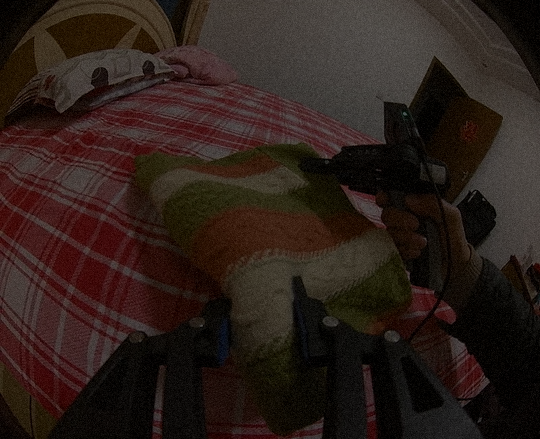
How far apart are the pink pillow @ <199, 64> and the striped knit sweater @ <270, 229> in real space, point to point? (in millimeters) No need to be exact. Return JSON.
{"estimate_mm": 1027}
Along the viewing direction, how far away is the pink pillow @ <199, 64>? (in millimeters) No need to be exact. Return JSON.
{"estimate_mm": 710}
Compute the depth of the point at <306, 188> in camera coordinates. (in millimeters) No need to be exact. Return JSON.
{"estimate_mm": 219}
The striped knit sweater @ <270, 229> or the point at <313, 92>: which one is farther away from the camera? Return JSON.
{"estimate": "point at <313, 92>"}
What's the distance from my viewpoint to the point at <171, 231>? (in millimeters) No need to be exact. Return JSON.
{"estimate_mm": 141}
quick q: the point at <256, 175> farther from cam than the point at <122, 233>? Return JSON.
{"estimate": true}
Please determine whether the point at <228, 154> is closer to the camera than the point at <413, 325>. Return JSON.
{"estimate": false}
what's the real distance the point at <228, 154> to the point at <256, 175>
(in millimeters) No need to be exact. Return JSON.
{"estimate_mm": 143}
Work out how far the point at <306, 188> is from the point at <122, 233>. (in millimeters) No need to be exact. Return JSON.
{"estimate_mm": 198}
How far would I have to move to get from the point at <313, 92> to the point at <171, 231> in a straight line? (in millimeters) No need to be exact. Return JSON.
{"estimate_mm": 2239}
